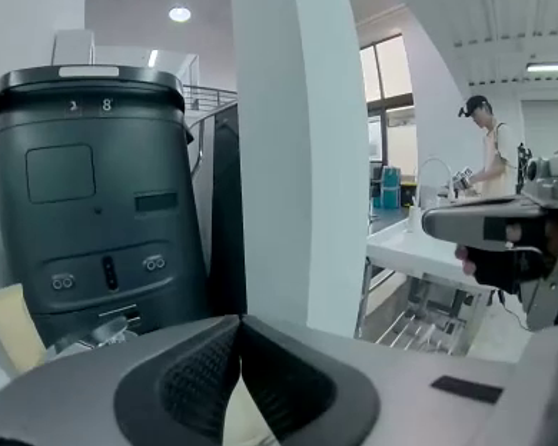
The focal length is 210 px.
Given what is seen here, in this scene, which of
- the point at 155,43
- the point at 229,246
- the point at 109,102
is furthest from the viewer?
the point at 155,43

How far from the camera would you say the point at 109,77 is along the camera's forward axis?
1.027 ft

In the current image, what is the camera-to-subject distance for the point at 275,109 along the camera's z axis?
0.394 m

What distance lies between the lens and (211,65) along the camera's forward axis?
14.734 feet

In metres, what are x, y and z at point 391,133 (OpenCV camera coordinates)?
(2.945, -2.222, 5.147)

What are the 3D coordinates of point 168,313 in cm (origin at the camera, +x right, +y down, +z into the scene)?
(-30.3, 26.4, 53.6)

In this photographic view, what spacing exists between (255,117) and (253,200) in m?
0.194

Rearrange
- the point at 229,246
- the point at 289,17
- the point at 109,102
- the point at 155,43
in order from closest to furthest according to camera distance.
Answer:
the point at 289,17
the point at 109,102
the point at 229,246
the point at 155,43

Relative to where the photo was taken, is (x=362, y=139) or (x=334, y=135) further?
(x=362, y=139)

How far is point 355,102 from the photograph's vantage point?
427mm

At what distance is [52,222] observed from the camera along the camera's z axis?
0.320m

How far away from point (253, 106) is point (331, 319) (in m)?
0.522

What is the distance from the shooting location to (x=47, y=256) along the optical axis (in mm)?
318

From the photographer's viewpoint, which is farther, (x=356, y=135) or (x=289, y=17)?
(x=356, y=135)

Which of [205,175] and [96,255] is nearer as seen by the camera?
[96,255]

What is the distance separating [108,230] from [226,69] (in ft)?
19.840

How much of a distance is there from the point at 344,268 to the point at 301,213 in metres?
0.180

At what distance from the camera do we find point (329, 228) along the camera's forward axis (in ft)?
1.380

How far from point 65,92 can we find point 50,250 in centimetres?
36.7

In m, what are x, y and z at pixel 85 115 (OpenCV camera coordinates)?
(-0.428, -0.244, 0.330)

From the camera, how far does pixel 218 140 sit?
791mm

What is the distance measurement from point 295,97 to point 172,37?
19.225 feet

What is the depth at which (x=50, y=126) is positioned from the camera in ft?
0.928
